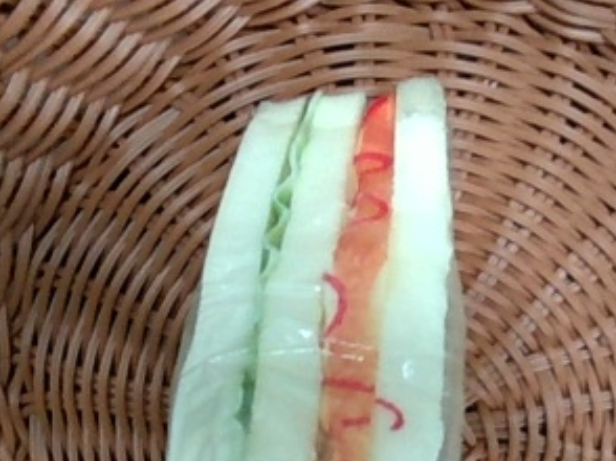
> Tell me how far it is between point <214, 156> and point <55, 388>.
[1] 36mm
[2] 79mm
[2]
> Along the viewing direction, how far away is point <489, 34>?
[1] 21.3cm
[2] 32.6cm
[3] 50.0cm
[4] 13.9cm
[1]
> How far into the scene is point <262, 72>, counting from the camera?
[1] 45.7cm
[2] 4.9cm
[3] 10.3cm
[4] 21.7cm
[4]
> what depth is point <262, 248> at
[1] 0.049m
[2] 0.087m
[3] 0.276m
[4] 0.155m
[4]
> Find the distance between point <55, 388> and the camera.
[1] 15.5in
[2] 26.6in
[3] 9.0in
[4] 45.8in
[3]
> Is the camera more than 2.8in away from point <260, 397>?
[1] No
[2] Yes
[2]
